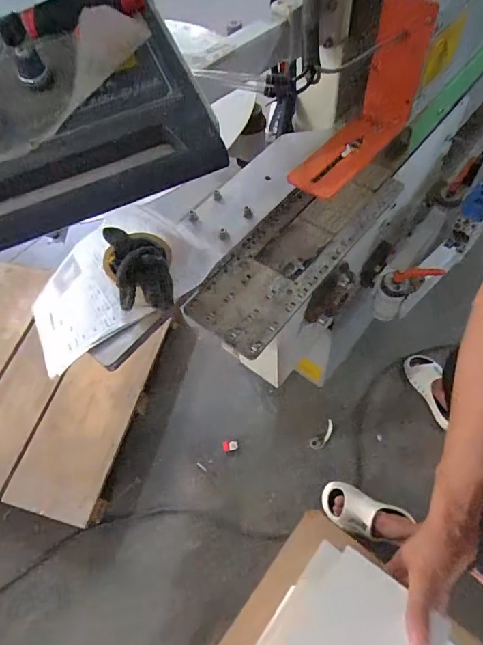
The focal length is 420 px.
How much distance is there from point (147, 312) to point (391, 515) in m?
0.95

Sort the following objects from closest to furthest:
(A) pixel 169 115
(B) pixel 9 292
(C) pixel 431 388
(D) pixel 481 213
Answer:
(A) pixel 169 115
(D) pixel 481 213
(C) pixel 431 388
(B) pixel 9 292

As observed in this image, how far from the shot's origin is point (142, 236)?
2.024 feet

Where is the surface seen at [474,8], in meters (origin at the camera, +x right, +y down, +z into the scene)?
(0.376, -0.507, 0.672)

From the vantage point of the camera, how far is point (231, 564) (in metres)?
1.24

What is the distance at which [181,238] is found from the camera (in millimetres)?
634

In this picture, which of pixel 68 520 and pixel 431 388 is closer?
pixel 68 520

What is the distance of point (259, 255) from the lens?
0.68m

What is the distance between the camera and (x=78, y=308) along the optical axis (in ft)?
2.08

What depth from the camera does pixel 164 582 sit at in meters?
1.23

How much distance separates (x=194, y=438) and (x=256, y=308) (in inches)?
33.41

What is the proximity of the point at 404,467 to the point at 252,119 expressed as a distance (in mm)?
1081

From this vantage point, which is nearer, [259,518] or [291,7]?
[291,7]

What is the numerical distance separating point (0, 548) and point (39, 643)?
0.28 meters

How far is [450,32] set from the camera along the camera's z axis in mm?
655

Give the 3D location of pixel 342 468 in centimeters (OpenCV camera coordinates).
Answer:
(31.7, 45.9, 133.6)

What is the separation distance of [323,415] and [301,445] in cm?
12.6

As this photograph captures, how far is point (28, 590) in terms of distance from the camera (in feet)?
3.90

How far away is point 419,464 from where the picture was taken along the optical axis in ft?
4.25

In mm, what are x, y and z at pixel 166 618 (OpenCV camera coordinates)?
(-209, 824, 1190)

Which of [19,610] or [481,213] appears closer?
[481,213]

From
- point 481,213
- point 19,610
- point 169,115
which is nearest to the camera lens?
point 169,115

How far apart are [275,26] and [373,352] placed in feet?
3.53
